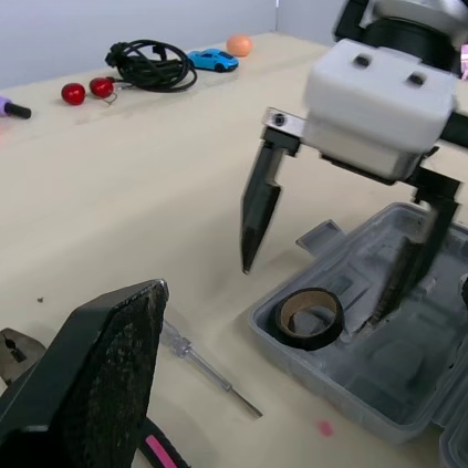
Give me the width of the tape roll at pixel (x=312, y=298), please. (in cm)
Approx. 4.3 cm.
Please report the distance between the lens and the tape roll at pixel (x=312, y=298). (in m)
Approx. 0.289 m.
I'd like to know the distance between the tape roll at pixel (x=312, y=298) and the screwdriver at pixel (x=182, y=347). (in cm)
Approx. 8.9 cm.
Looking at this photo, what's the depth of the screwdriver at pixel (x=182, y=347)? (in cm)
Approx. 26.6 cm.
